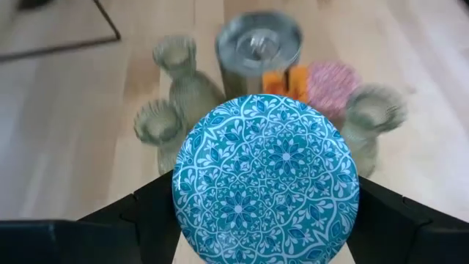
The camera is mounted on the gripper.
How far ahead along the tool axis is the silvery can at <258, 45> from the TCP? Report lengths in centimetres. 12.3
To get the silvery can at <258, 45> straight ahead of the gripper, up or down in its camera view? up
